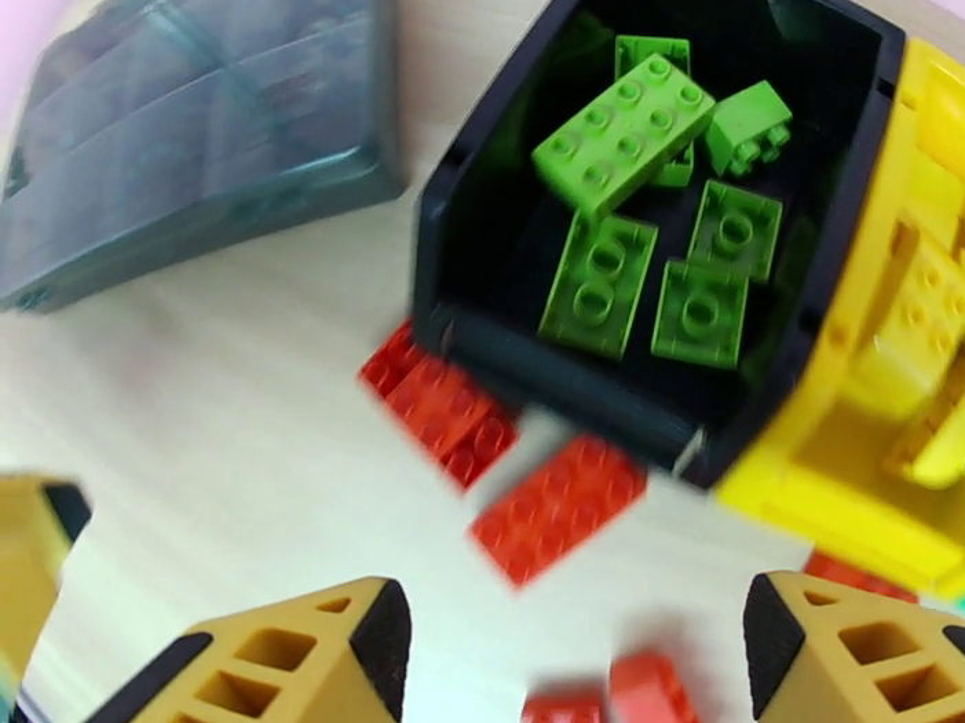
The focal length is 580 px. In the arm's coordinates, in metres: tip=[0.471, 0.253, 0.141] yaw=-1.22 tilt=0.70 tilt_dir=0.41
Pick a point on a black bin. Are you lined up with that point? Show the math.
Black bin: pixel (551, 376)
Where the gripper would land, going straight down: (589, 524)
Gap right in the picture ≈ -0.011 m
Gap up in the picture ≈ 0.051 m
Picture right, in the arm's axes = (cos(yaw), sin(yaw)) = (cos(-1.22), sin(-1.22)) = (0.344, -0.939)
Picture up, in the arm's axes = (-sin(yaw), cos(yaw)) = (0.939, 0.344)
Move = gap right * picture right + gap up * picture up = -0.011 * (0.344, -0.939) + 0.051 * (0.939, 0.344) = (0.044, 0.028) m
New position = tip + move = (0.471, 0.253) + (0.044, 0.028) = (0.515, 0.281) m
Distance to move = sqrt(0.044^2 + 0.028^2) = 0.052 m
Lined up (within 0.02 m)? 0.052 >= 0.02, so no
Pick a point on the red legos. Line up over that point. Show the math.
Red legos: pixel (558, 507)
Where the gripper would land, going straight down: (589, 524)
Gap right in the picture ≈ -0.011 m
Gap up in the picture ≈ 0.006 m
Picture right, in the arm's axes = (cos(yaw), sin(yaw)) = (cos(-1.22), sin(-1.22)) = (0.344, -0.939)
Picture up, in the arm's axes = (-sin(yaw), cos(yaw)) = (0.939, 0.344)
Move = gap right * picture right + gap up * picture up = -0.011 * (0.344, -0.939) + 0.006 * (0.939, 0.344) = (0.002, 0.012) m
New position = tip + move = (0.471, 0.253) + (0.002, 0.012) = (0.473, 0.265) m
Distance to move = sqrt(0.002^2 + 0.012^2) = 0.012 m
Already lined up (within 0.02 m)? 0.012 < 0.02, so yes
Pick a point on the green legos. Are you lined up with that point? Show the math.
Green legos: pixel (627, 135)
Where the gripper would land, going straight down: (589, 524)
Gap right in the picture ≈ 0.016 m
Gap up in the picture ≈ 0.133 m
Picture right, in the arm's axes = (cos(yaw), sin(yaw)) = (cos(-1.22), sin(-1.22)) = (0.344, -0.939)
Picture up, in the arm's axes = (-sin(yaw), cos(yaw)) = (0.939, 0.344)
Move = gap right * picture right + gap up * picture up = 0.016 * (0.344, -0.939) + 0.133 * (0.939, 0.344) = (0.130, 0.031) m
New position = tip + move = (0.471, 0.253) + (0.130, 0.031) = (0.601, 0.284) m
Distance to move = sqrt(0.130^2 + 0.031^2) = 0.134 m
Lined up (within 0.02 m)? 0.134 >= 0.02, so no
